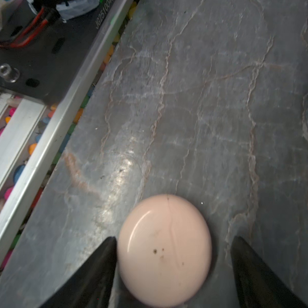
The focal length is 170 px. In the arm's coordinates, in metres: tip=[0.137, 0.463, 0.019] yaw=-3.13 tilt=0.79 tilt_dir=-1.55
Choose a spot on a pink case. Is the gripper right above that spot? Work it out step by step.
Pink case: at (165, 250)
Where the gripper would land: (172, 248)
Offset right in the picture ≈ -0.003 m
Offset up in the picture ≈ 0.001 m
Picture right, in the arm's axes = (cos(yaw), sin(yaw)) = (cos(-3.13), sin(-3.13)) = (-1.000, -0.012)
Picture up, in the arm's axes = (-sin(yaw), cos(yaw)) = (0.012, -1.000)
Move = offset right · picture right + offset up · picture up = -0.003 · (-1.000, -0.012) + 0.001 · (0.012, -1.000) = (0.003, -0.001) m
Target = tip + move = (0.137, 0.463) + (0.003, -0.001) = (0.140, 0.462) m
Length of the move = √(0.003² + (-0.001)²) = 0.003 m
Lined up (within 0.02 m)? 0.003 < 0.02, so yes
